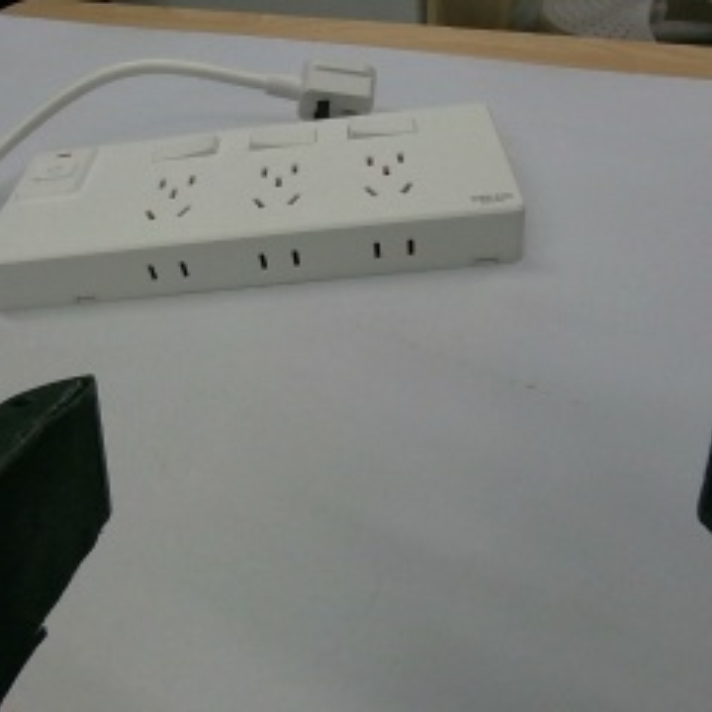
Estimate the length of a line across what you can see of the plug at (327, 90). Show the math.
True size ≈ 3.4 cm
Opposite edges: (301, 90), (372, 90)
Size in the image = 372 − 301 = 71 px
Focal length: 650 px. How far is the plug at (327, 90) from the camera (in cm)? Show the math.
Depth = focal length × true size / size in the image = 650 × 3.4 / 71 = 31.1 cm
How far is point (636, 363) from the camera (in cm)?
20.6
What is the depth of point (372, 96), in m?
0.31
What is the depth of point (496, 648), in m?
0.15
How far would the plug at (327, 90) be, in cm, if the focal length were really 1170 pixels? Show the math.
Depth = focal length × true size / size in the image = 1170 × 3.4 / 71 = 56.0 cm
